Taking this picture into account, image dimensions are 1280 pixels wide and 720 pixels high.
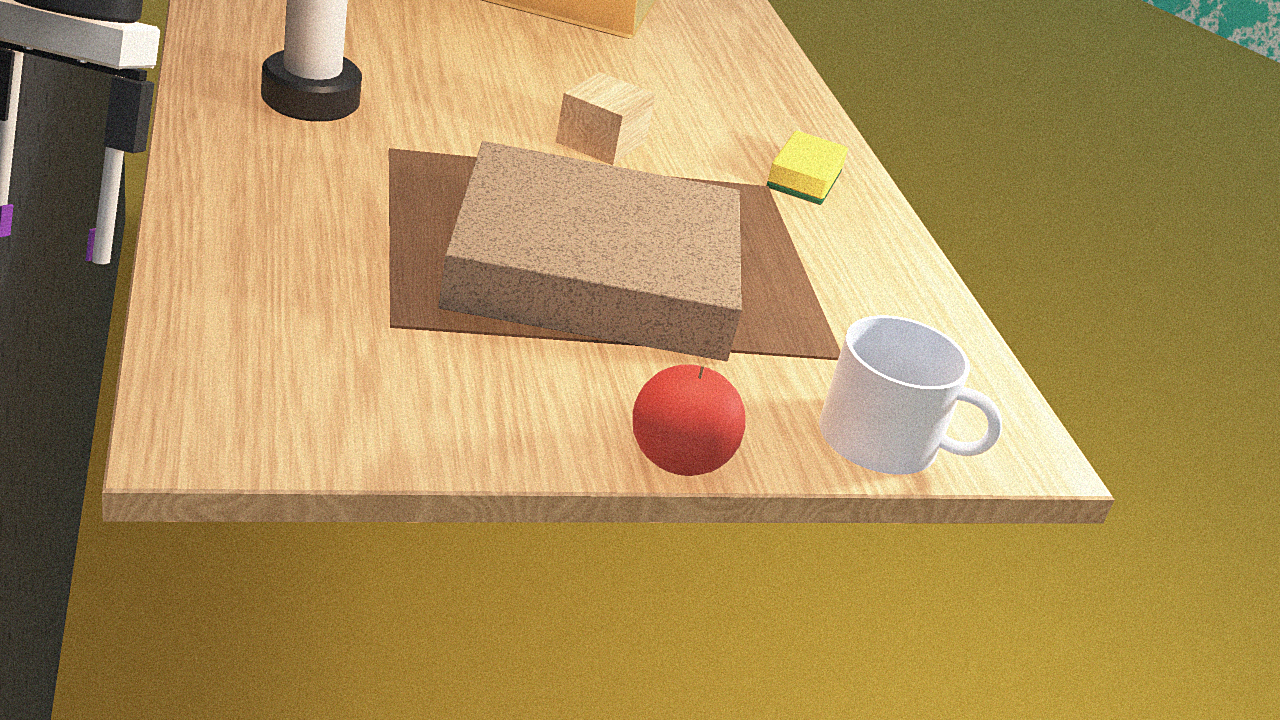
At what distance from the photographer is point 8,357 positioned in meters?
1.11

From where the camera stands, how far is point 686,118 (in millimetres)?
1488

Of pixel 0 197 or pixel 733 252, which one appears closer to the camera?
pixel 0 197

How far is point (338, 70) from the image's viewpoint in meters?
1.33

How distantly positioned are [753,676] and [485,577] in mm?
344

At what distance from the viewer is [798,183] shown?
137.8cm

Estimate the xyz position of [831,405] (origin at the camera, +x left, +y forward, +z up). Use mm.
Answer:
(-140, 1060, -33)

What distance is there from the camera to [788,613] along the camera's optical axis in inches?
71.34

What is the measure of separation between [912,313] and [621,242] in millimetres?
273

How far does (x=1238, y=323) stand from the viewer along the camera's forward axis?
105.35 inches

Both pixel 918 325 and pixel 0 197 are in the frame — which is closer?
pixel 0 197

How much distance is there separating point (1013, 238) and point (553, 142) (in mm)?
1616

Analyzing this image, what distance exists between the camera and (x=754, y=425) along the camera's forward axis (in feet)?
3.51

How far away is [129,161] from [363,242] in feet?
4.61

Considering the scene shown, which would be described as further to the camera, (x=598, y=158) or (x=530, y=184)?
(x=598, y=158)

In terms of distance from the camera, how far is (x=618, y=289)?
1.09 metres

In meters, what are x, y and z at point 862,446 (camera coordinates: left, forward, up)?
(-0.160, 1.044, -0.062)

